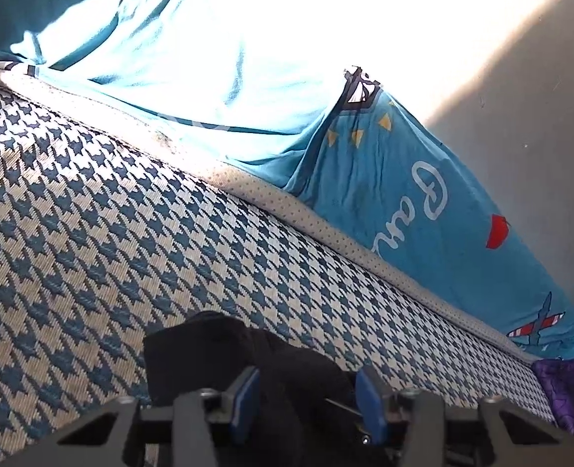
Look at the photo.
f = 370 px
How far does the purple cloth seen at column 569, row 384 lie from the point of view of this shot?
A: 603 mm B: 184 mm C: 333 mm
A
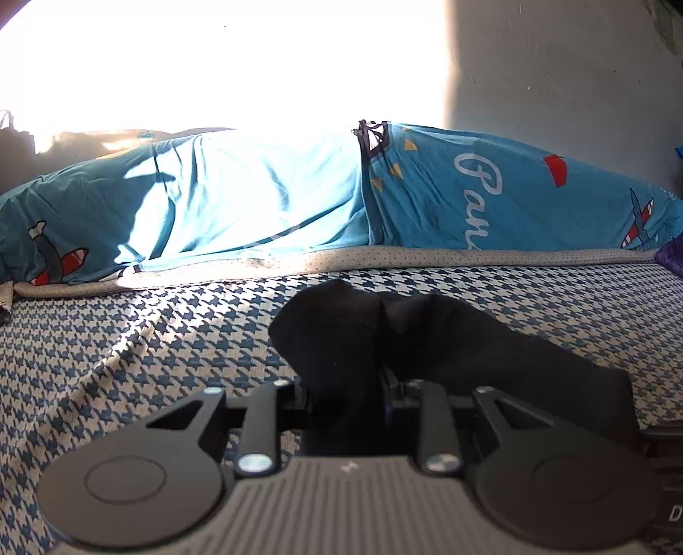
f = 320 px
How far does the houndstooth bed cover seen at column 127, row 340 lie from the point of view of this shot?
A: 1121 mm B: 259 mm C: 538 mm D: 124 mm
B
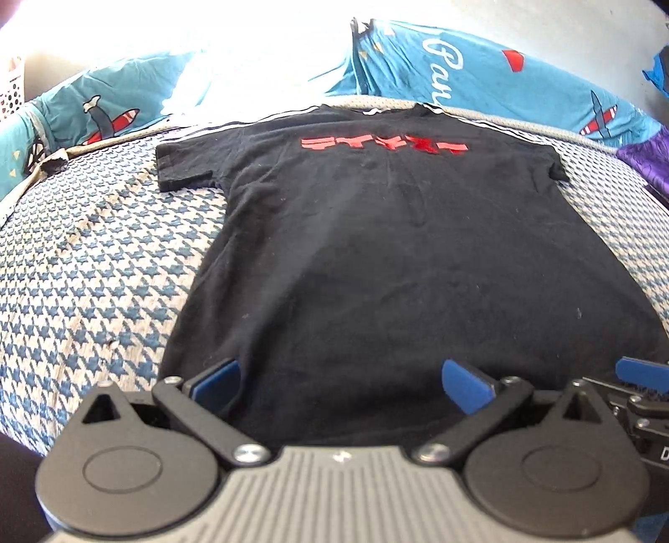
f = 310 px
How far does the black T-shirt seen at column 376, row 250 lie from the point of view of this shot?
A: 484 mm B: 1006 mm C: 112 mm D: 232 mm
D
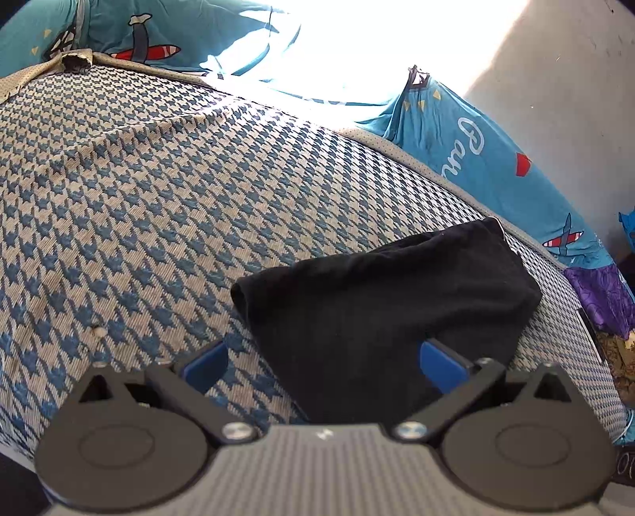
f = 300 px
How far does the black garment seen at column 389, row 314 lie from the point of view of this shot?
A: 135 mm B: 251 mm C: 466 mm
B
